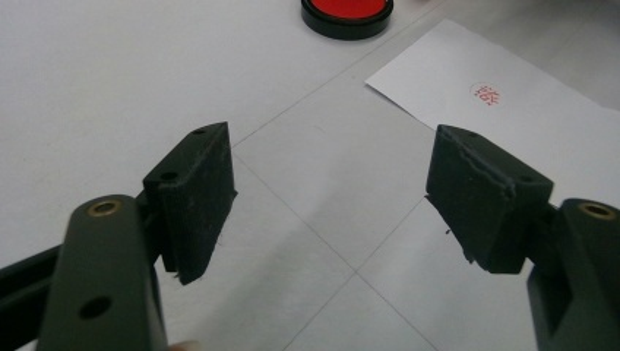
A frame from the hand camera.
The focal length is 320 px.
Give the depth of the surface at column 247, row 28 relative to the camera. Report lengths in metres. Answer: around 0.230 metres
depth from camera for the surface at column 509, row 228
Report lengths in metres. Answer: around 0.076 metres
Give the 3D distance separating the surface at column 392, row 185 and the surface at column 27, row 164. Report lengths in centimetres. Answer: around 19.0 centimetres
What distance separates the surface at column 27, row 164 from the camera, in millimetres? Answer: around 163 millimetres
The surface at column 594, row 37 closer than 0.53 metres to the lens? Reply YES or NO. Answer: YES
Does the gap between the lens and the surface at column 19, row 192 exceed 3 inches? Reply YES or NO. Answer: YES
